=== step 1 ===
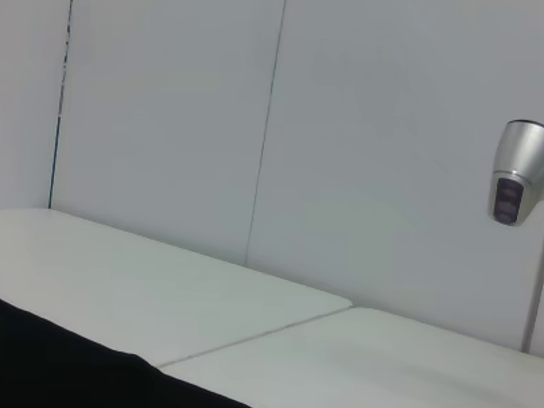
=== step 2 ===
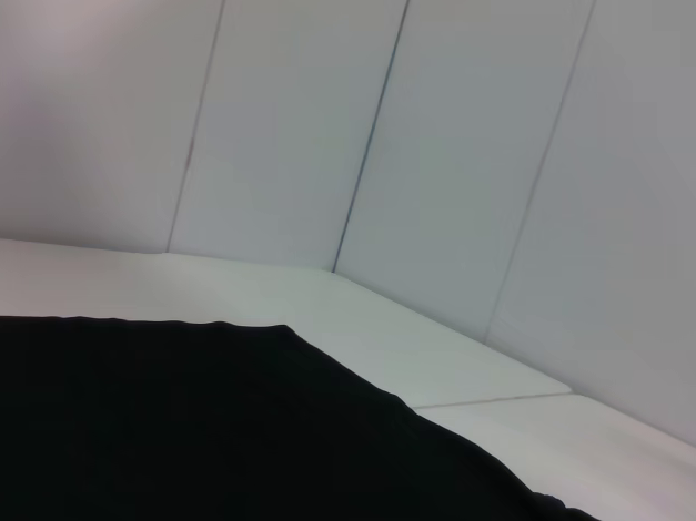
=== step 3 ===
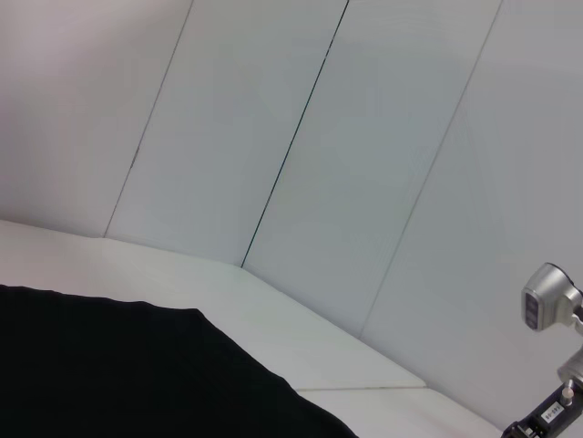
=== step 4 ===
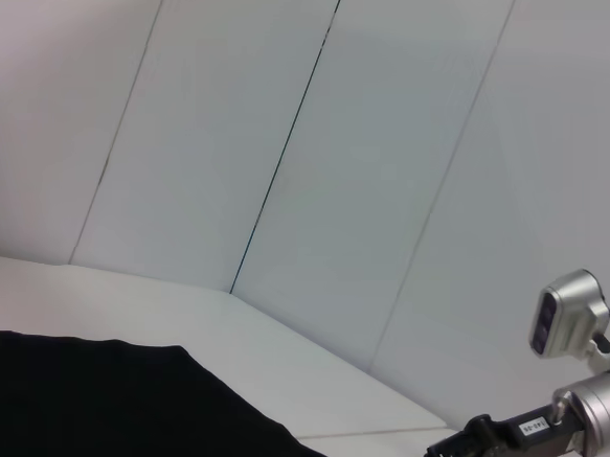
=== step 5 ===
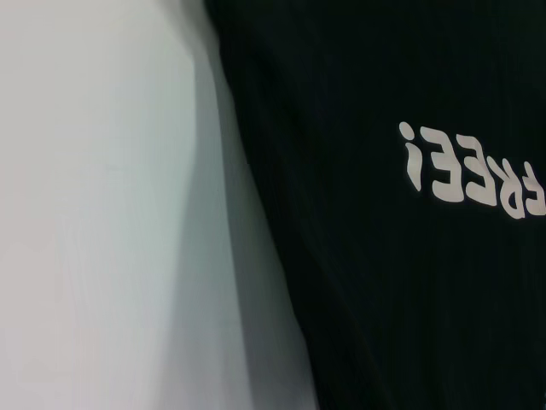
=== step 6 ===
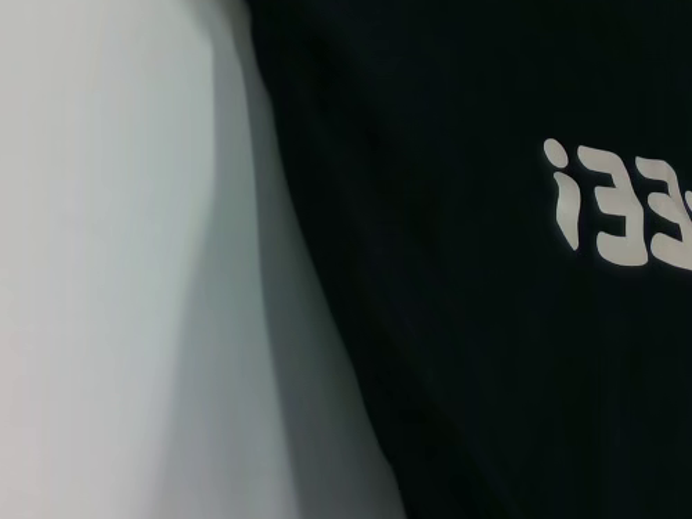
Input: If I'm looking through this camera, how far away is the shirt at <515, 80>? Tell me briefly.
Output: About 34.2 centimeters.
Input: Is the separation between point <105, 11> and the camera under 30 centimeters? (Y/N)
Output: Y
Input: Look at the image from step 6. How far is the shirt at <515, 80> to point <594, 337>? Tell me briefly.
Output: Somewhere around 10.8 centimeters.
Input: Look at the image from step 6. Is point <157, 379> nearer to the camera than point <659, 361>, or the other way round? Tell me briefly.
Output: Should be point <157, 379>.
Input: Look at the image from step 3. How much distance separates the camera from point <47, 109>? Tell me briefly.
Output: 96.0 centimeters from the camera.
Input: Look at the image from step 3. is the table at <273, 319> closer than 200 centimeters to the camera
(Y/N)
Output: Y
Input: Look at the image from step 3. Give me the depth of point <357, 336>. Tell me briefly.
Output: Looks like 115.0 centimeters.
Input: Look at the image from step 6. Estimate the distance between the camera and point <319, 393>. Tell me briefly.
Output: Close to 23.7 centimeters.
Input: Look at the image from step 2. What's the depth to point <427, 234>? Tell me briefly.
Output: Roughly 123.8 centimeters.
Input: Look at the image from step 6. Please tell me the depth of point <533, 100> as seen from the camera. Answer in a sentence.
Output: The camera is 34.6 centimeters from point <533, 100>.
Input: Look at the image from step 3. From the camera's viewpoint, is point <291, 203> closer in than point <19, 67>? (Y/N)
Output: N
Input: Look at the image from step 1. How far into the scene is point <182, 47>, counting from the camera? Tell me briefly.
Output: 116.1 centimeters or so.
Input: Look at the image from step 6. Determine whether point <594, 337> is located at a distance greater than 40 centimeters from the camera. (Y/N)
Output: N
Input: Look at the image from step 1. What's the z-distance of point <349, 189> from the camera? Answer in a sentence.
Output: Point <349, 189> sits about 105.4 centimeters away.
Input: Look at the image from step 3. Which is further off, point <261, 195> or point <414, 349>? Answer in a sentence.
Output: It would be point <261, 195>.
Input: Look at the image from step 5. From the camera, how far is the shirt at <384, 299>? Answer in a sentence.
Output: The shirt at <384, 299> sits about 26.9 centimeters away.
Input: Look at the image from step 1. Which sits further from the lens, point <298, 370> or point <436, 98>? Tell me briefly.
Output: Probably point <436, 98>.
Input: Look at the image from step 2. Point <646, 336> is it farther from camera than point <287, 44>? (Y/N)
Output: N
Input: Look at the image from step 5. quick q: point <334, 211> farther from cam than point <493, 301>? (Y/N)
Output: N
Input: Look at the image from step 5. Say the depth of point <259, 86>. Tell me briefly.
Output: Somewhere near 25.5 centimeters.
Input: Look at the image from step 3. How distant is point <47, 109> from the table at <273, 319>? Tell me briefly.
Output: approx 54.1 centimeters
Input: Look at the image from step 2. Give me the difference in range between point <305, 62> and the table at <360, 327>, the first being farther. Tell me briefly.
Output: By about 17.6 centimeters.
